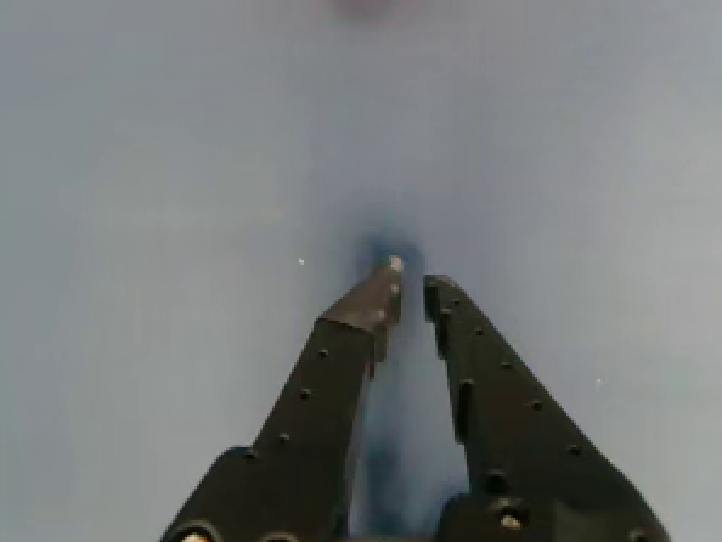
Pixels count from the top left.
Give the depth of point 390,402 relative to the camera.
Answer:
17.0 centimeters.
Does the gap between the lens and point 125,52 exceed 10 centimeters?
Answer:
Yes.
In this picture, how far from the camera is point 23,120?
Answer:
15.3 centimeters.
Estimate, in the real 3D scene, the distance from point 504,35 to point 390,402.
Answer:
10.2 centimeters.
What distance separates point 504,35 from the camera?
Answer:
14.5 centimeters.
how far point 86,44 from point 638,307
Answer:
15.9 centimeters.
